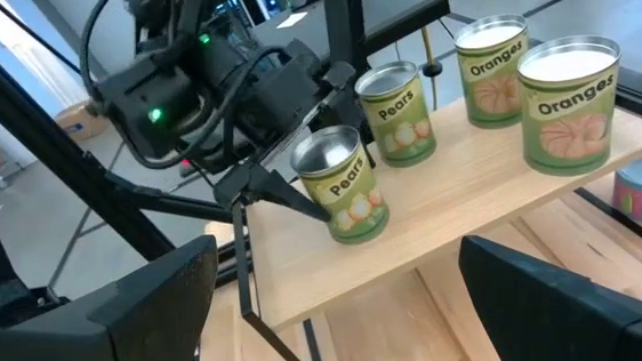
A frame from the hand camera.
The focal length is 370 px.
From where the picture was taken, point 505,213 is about 33 centimeters away.
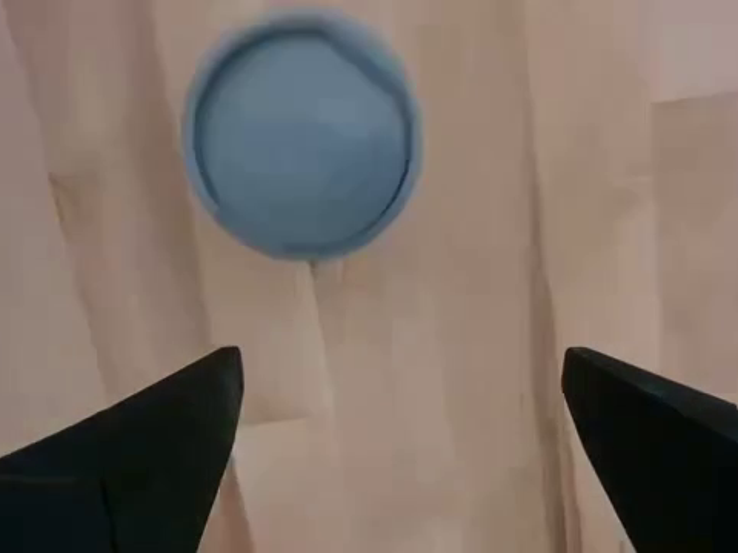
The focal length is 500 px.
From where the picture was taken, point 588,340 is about 20 centimeters away.
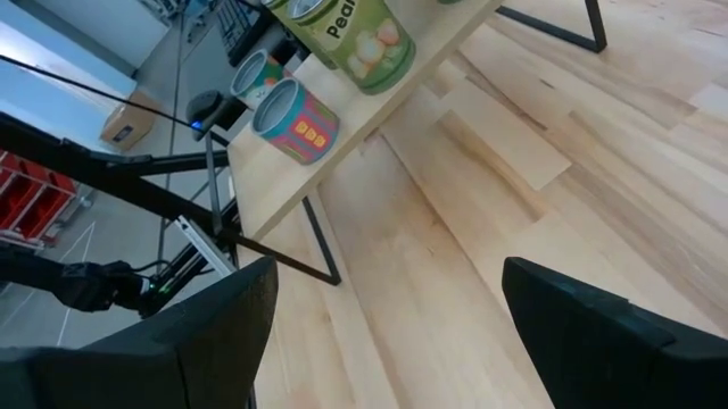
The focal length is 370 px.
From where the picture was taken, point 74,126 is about 423 centimeters away.
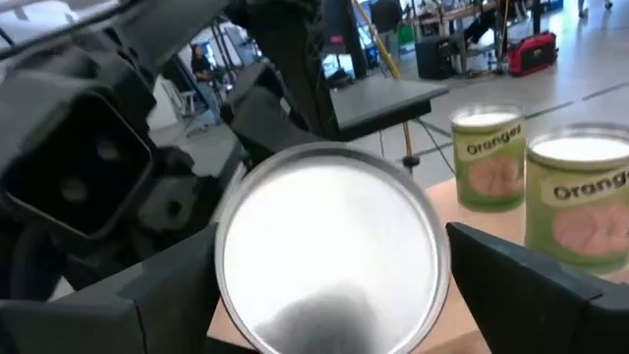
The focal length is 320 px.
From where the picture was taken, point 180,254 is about 8 centimeters away.
